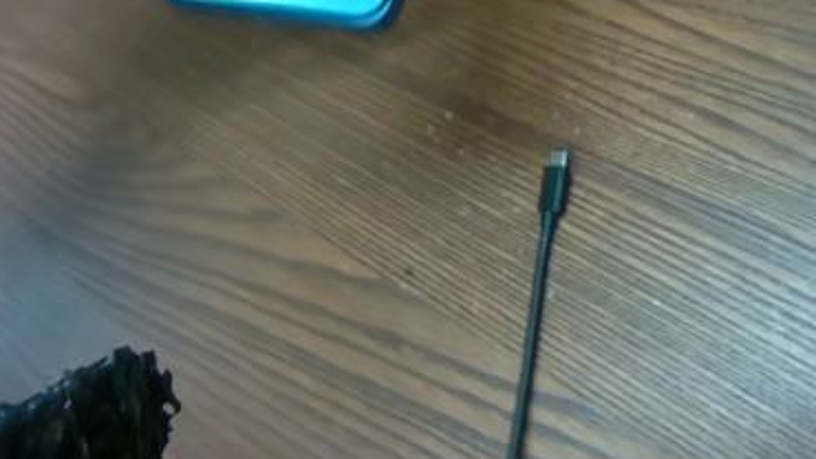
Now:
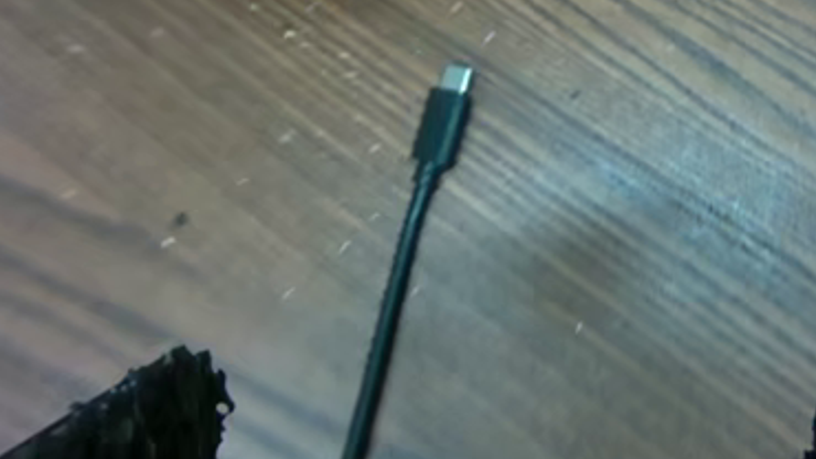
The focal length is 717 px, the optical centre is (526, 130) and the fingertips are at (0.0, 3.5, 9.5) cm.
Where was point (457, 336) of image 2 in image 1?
[579, 319]
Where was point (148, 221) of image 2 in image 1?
[392, 275]
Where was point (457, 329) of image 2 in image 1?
[578, 314]
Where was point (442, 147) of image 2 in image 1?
[555, 201]
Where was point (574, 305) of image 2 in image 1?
[650, 289]
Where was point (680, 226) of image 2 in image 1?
[712, 227]
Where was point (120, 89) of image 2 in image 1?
[366, 200]
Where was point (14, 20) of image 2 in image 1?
[307, 172]
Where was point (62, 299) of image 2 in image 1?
[349, 328]
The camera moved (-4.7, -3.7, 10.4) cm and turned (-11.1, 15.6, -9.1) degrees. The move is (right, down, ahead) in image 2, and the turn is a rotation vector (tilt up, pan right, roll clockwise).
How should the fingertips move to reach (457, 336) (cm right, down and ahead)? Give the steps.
In image 1: (579, 319)
Lens distortion: small
Without the rotation = (579, 319) rotated by (11.1, -15.6, 9.1) degrees = (364, 169)
Shift in y = 169 - 336 = -167 px
Pixels from centre = 169 - 130 = 39 px
Depth = (focal length · move down - pixels from centre · move ahead) / shift = (717 · (-3.7) - 39 · 10.4) / (-167) = (-2652.9 - 405.6) / (-167) = -3058.5 / (-167) = 18.3 cm
Right of the camera = (x - centre x) · depth / focal length = (457 - 526) · 18.3 / 717 = -1.8 cm
Down from the camera = (y - centre y) · depth / focal length = (336 - 130) · 18.3 / 717 = 5.3 cm
Offset = (right, down, depth) - fingertips = (-1.8, 5.3, 18.3) - (0.0, 3.5, 9.5) = (-1.8, 1.8, 8.8) cm
Would the fingertips close on that exact spot? no
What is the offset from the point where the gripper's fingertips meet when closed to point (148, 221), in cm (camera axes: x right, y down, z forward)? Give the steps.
In image 1: (392, 275)
Lens distortion: small
Without the rotation = (392, 275) rotated by (11.1, -15.6, 9.1) degrees = (166, 100)
Shift in y = 100 - 221 = -121 px
Pixels from centre = 100 - 130 = -30 px
Depth = (focal length · move down - pixels from centre · move ahead) / shift = (717 · (-3.7) - (-30) · 10.4) / (-121) = (-2652.9 - (-312)) / (-121) = -2340.9 / (-121) = 19.3 cm
Right of the camera = (x - centre x) · depth / focal length = (148 - 526) · 19.3 / 717 = -10.2 cm
Down from the camera = (y - centre y) · depth / focal length = (221 - 130) · 19.3 / 717 = 2.4 cm
Offset = (right, down, depth) - fingertips = (-10.2, 2.4, 19.3) - (0.0, 3.5, 9.5) = (-10.2, -1.1, 9.8) cm
Would the fingertips close on that exact spot? no
